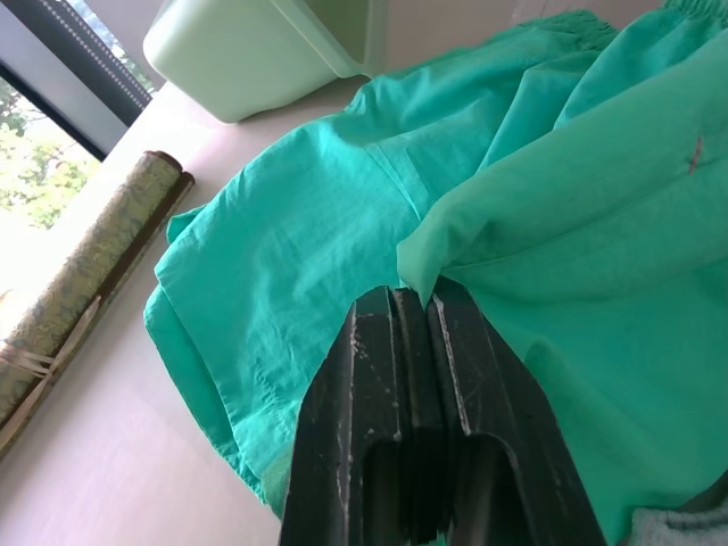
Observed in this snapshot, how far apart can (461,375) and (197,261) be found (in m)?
0.179

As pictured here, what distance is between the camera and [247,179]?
0.738ft

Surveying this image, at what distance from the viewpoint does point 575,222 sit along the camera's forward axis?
0.100 metres

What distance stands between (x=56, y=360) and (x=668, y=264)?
33.1cm

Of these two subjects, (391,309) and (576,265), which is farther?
(576,265)

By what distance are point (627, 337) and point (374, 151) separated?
0.420 ft

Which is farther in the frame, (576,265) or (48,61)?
(48,61)

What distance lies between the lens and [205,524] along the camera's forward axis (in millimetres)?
205

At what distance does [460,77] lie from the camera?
224mm

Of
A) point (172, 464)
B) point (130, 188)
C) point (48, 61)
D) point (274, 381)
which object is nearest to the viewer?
point (274, 381)

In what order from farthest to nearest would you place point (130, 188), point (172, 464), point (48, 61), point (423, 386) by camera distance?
point (48, 61) → point (130, 188) → point (172, 464) → point (423, 386)

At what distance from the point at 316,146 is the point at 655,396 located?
17.6 centimetres

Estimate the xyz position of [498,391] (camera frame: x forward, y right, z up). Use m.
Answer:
(0.060, 0.018, -0.016)

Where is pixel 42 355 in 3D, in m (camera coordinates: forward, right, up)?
(0.283, -0.206, -0.054)

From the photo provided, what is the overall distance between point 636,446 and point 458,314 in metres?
0.067

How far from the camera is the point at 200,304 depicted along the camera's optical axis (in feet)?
0.659

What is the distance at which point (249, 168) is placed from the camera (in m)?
0.227

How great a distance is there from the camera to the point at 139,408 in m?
0.259

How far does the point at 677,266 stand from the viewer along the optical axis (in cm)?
11.1

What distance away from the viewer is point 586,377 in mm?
103

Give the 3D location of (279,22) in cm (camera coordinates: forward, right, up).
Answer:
(27.4, -5.3, 15.3)

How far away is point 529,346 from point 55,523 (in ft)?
0.912

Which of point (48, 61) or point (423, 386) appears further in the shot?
point (48, 61)
